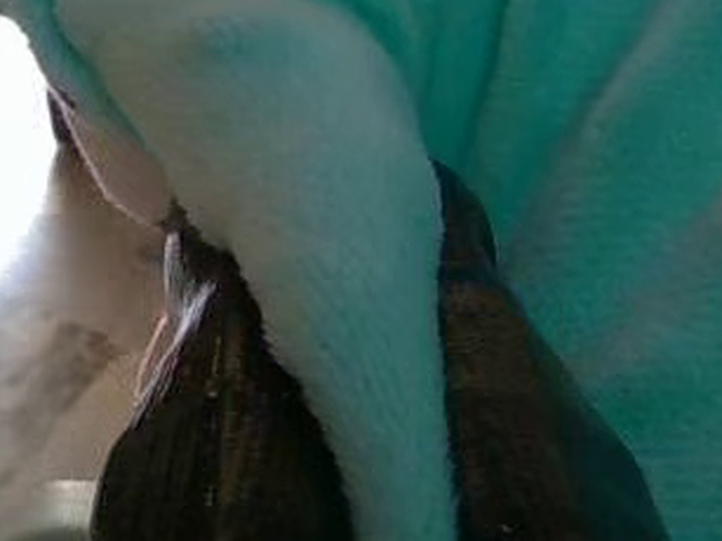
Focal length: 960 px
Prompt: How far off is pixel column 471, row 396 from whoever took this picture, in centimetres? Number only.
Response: 6.3

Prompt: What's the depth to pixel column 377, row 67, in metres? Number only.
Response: 0.078

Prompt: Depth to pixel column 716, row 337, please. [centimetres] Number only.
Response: 9.8

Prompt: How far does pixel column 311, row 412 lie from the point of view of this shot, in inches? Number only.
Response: 2.4

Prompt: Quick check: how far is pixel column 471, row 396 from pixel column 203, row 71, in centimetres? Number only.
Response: 3.1

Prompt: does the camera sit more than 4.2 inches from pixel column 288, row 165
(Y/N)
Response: N

